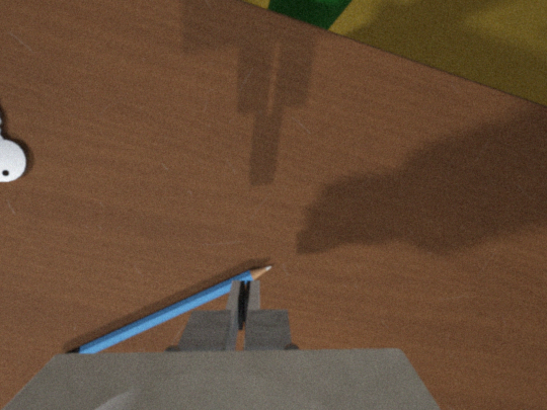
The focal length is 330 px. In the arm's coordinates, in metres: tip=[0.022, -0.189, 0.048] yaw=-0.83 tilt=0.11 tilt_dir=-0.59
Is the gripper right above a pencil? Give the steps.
Pencil: at (166, 314)
Going straight down, the gripper lands at: (242, 263)
Offset right in the picture ≈ -0.045 m
Offset up in the picture ≈ -0.025 m
Picture right, in the arm's axes = (cos(yaw), sin(yaw)) = (cos(-0.83), sin(-0.83)) = (0.675, -0.738)
Picture up, in the arm's axes = (-sin(yaw), cos(yaw)) = (0.738, 0.675)
Move = offset right * picture right + offset up * picture up = -0.045 * (0.675, -0.738) + (-0.025) * (0.738, 0.675) = (-0.049, 0.016) m
Goal = tip + move = (0.022, -0.189) + (-0.049, 0.016) = (-0.027, -0.173) m
Length of the move = sqrt((-0.049)^2 + 0.016^2) = 0.052 m
Lined up (within 0.02 m)? 0.052 >= 0.02, so no
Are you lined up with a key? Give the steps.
Key: at (1, 148)
Going straight down, the gripper lands at: (242, 263)
Offset right in the picture ≈ -0.128 m
Offset up in the picture ≈ 0.071 m
Picture right, in the arm's axes = (cos(yaw), sin(yaw)) = (cos(-0.83), sin(-0.83)) = (0.675, -0.738)
Picture up, in the arm's axes = (-sin(yaw), cos(yaw)) = (0.738, 0.675)
Move = offset right * picture right + offset up * picture up = -0.128 * (0.675, -0.738) + 0.071 * (0.738, 0.675) = (-0.034, 0.142) m
Goal = tip + move = (0.022, -0.189) + (-0.034, 0.142) = (-0.012, -0.047) m
Length of the move = sqrt((-0.034)^2 + 0.142^2) = 0.146 m
Lined up (within 0.02 m)? 0.146 >= 0.02, so no
